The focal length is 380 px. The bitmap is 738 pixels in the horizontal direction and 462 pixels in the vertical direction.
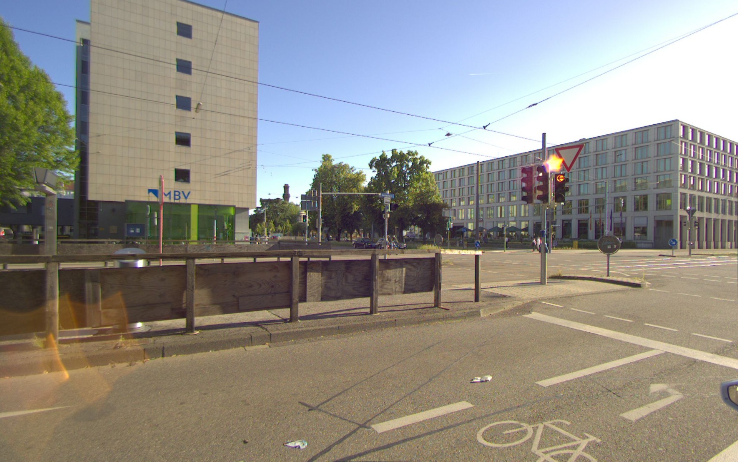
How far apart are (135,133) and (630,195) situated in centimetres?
8446

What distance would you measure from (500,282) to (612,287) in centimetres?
313

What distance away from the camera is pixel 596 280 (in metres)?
11.7

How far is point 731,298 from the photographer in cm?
936

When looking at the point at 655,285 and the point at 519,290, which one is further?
the point at 655,285

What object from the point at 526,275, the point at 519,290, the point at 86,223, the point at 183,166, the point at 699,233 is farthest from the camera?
the point at 699,233

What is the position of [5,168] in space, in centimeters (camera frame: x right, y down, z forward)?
(-2272, -389, 2350)

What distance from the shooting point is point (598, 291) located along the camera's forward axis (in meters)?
9.78

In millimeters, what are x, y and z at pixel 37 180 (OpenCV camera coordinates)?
(-10794, -1657, 12233)

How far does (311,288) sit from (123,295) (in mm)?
2469

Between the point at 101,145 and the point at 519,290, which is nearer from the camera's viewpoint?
the point at 519,290

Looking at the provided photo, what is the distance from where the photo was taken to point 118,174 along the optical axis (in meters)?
33.2

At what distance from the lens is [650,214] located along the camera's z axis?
72.8 metres

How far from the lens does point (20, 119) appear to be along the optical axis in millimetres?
22353

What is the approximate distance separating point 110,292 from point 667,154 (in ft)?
295

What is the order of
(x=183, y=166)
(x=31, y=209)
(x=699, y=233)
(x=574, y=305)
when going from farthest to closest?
(x=699, y=233) > (x=31, y=209) > (x=183, y=166) > (x=574, y=305)

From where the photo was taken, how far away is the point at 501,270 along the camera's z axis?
623 inches

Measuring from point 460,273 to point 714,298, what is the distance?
7.15 m

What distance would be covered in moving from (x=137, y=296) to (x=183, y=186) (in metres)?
34.8

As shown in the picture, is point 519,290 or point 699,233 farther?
point 699,233

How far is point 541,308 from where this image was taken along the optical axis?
25.5ft

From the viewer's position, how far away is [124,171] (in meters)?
33.4

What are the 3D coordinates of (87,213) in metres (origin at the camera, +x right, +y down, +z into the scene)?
(-32.53, -2.27, 43.27)
